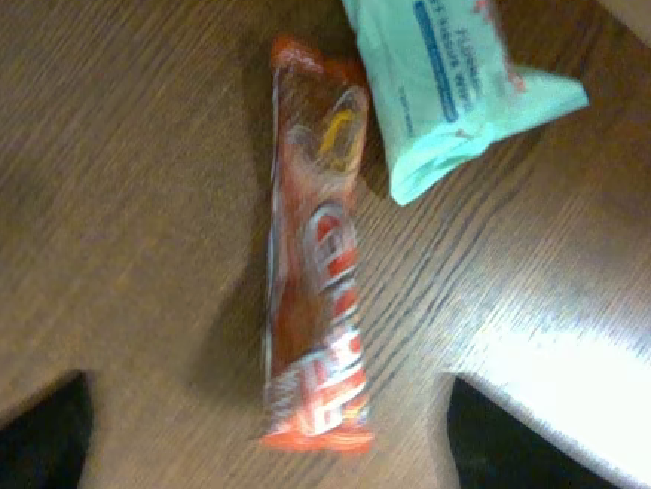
After turning the picture upside down, would the orange-red packet near x=315, y=378 end up nearer the bottom edge than the pale green soft pack?
no

Suppose the orange-red packet near x=315, y=378 gets packed so it sits right over the pale green soft pack. In the photo, does the orange-red packet near x=315, y=378 move right or left?
right

If the arm must grab whichever item is horizontally nearer the right edge of the image, which does it take, the orange-red packet near x=315, y=378 or the pale green soft pack?
the pale green soft pack

Picture a shutter sliding down over the image from the top. Which gets covered first: the orange-red packet near x=315, y=378 or the pale green soft pack?
the pale green soft pack

